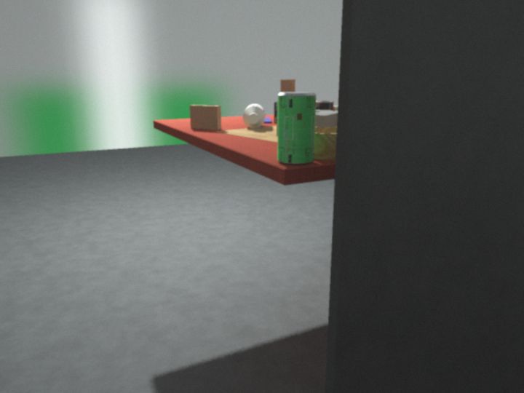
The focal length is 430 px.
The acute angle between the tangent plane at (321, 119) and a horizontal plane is 89 degrees.
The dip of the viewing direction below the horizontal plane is 16 degrees.
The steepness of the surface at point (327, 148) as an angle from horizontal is 81 degrees.
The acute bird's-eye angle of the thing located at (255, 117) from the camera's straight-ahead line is 1 degree.
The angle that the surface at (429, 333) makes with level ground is 90 degrees.
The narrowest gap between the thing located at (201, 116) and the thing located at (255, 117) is 6.4 cm.
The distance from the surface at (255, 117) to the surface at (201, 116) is 16.5 cm.
